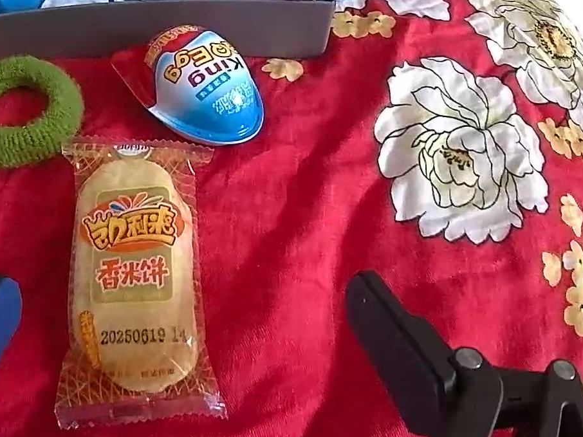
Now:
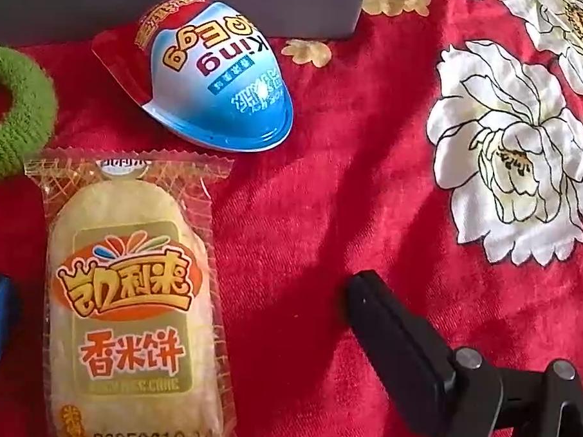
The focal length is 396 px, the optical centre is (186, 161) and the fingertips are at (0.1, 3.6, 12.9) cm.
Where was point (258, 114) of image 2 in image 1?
[233, 116]
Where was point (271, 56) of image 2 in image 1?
[245, 72]
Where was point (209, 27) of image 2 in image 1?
[198, 51]
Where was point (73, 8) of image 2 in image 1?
[96, 30]
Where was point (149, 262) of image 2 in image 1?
[148, 213]
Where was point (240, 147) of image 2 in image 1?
[220, 140]
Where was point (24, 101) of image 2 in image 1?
[59, 102]
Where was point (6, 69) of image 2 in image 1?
[43, 77]
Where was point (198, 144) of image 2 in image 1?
[188, 137]
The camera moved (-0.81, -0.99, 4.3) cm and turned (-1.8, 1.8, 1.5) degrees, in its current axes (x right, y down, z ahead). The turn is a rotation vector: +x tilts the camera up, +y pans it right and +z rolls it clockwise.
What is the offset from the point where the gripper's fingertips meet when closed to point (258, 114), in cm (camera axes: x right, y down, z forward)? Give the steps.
In image 1: (233, 116)
Lens distortion: small
Corrected for the turn = (233, 116) rotated by (1.8, -1.8, -1.5) degrees = (219, 102)
Disparity in x = 219 - 258 = -39 px
Pixels from centre = 219 - 186 = 33 px
Depth = (focal length * move right - pixels from centre * move ahead) / disparity = (396 * (-0.81) - 33 * 4.3) / (-39) = (-320.76 - 141.9) / (-39) = -462.66 / (-39) = 11.9 cm
Right of the camera = (x - centre x) * depth / focal length = (258 - 186) * 11.9 / 396 = 2.2 cm
Down from the camera = (y - centre y) * depth / focal length = (114 - 161) * 11.9 / 396 = -1.4 cm
Offset = (right, down, depth) - fingertips = (2.2, -1.4, 11.9) - (0.1, 3.6, 12.9) = (2.1, -5.0, -1.0) cm
Is that point where the fingertips would close? no
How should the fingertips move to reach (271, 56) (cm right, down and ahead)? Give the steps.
In image 1: (245, 72)
Lens distortion: small
Corrected for the turn = (245, 72) rotated by (1.8, -1.8, -1.5) degrees = (230, 58)
Disparity in x = 230 - 271 = -41 px
Pixels from centre = 230 - 186 = 44 px
Depth = (focal length * move right - pixels from centre * move ahead) / disparity = (396 * (-0.81) - 44 * 4.3) / (-41) = (-320.76 - 189.2) / (-41) = -509.96 / (-41) = 12.4 cm
Right of the camera: about 2.8 cm
Down from the camera: about -3.4 cm
Offset = (right, down, depth) - fingertips = (2.8, -3.4, 12.4) - (0.1, 3.6, 12.9) = (2.7, -7.0, -0.5) cm
Is that point where the fingertips would close? no
